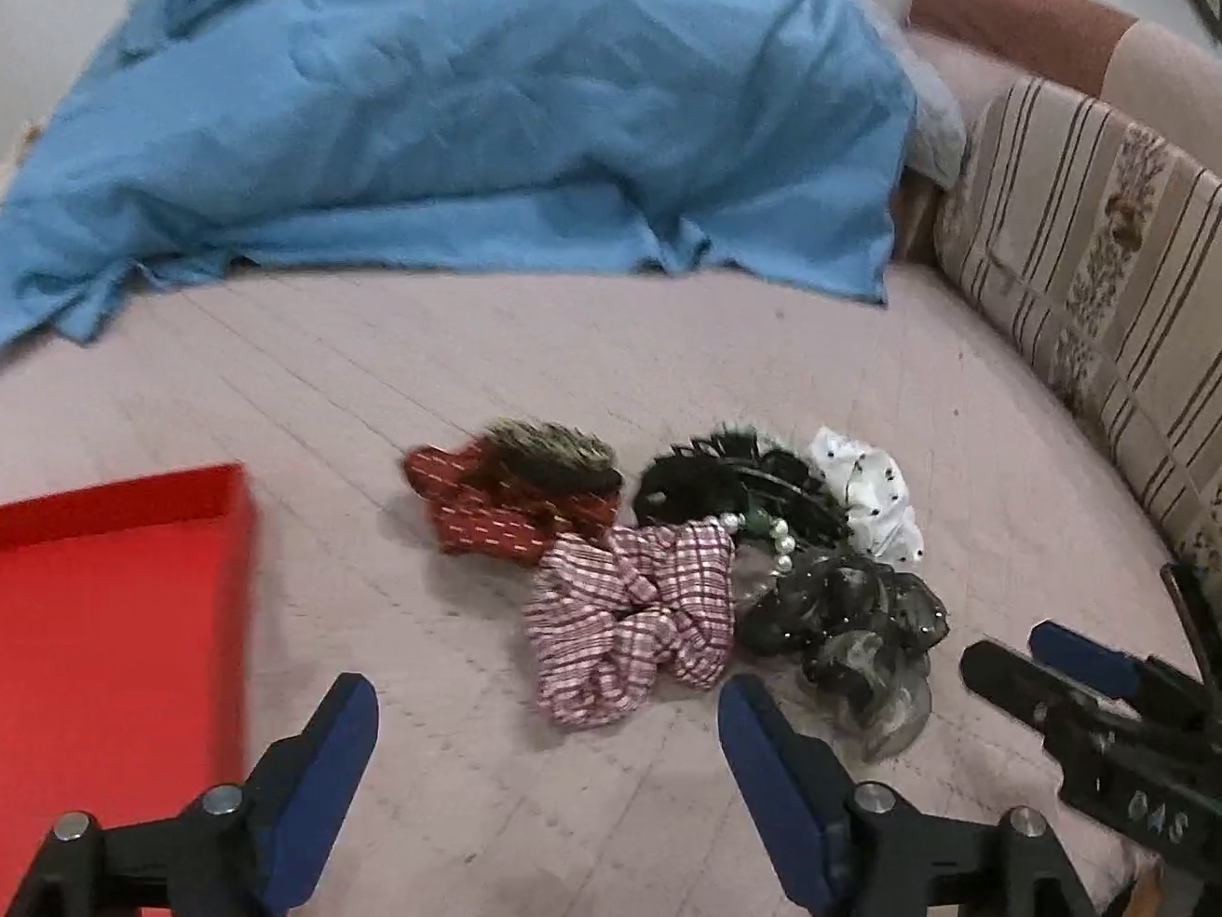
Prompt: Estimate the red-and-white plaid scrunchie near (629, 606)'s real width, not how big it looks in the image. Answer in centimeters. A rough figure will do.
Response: Approximately 8cm.

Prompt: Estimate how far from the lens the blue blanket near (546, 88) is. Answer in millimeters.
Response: Approximately 366mm.

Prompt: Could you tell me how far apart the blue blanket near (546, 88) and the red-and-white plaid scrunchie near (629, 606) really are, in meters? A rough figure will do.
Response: Approximately 0.42m.

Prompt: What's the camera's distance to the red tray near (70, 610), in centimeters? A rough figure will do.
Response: Approximately 20cm.

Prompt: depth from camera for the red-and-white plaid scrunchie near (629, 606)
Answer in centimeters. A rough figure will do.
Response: Approximately 21cm.

